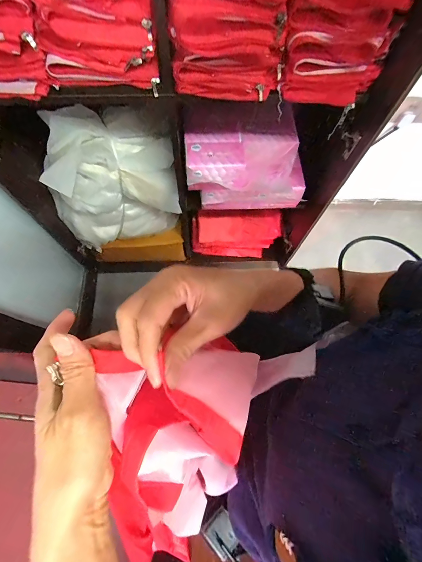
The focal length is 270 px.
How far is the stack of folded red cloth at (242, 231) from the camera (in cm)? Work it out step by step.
Edges: (192, 234), (281, 234)
True size ≈ 36.2 cm
Size in the image = 281 - 192 = 89 px
Depth = focal length * true size / size in the image = 270 * 36.2 / 89 = 109.8 cm
